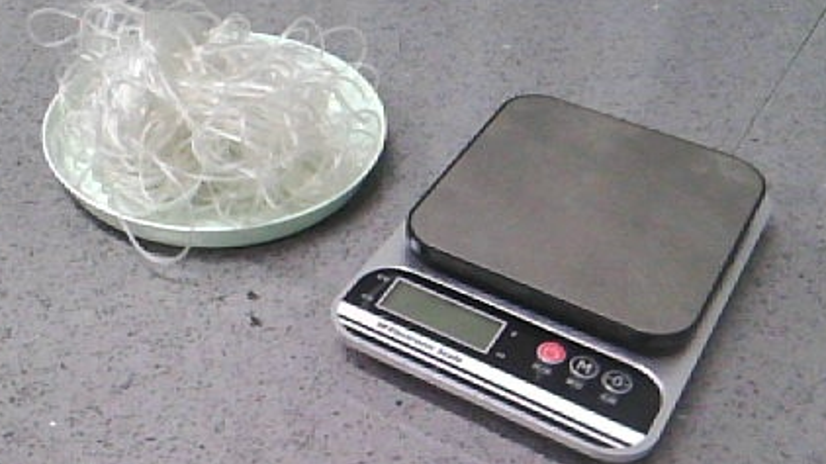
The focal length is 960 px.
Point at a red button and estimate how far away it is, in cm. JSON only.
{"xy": [552, 353], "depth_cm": 40.8}
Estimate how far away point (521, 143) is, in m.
0.484
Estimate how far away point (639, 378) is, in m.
0.399
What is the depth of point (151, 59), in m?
0.456
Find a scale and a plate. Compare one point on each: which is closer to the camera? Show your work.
Scale: pixel (556, 280), depth ≈ 41.8 cm
Plate: pixel (278, 226), depth ≈ 46.7 cm
Comparison: 41.8 < 46.7
Closer to the camera: scale
